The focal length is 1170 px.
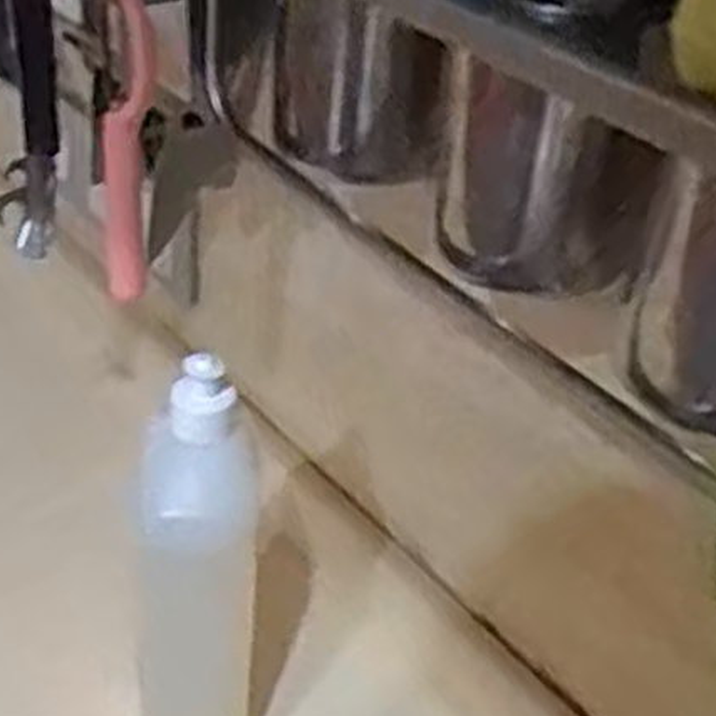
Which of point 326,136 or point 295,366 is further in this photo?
point 295,366

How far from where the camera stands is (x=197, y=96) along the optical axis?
0.533 m

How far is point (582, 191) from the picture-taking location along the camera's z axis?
17.08 inches

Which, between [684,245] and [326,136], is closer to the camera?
[684,245]

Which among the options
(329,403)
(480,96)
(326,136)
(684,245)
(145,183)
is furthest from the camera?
(329,403)

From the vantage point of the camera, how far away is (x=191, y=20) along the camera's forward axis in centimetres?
51.2

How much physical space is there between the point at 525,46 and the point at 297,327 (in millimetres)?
359

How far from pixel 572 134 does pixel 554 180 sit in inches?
0.72

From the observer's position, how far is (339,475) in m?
0.741

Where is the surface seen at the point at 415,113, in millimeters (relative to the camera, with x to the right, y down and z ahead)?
(22, -99, 491)

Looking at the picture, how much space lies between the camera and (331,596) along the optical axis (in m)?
0.718

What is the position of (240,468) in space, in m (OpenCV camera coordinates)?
(-0.052, 0.049, 0.511)

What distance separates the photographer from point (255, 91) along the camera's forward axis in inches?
22.88

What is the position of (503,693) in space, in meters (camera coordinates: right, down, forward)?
(0.082, 0.188, 0.647)

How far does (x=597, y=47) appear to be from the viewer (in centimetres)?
40.4

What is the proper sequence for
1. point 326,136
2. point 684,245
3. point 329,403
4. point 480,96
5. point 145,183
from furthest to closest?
point 329,403 > point 145,183 > point 326,136 > point 480,96 > point 684,245

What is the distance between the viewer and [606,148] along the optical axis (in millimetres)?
424

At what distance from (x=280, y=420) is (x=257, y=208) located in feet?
0.449

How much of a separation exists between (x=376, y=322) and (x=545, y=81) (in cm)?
24.7

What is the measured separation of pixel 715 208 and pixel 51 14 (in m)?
0.382

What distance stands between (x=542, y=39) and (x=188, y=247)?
40.0 cm

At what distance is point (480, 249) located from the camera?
17.81 inches
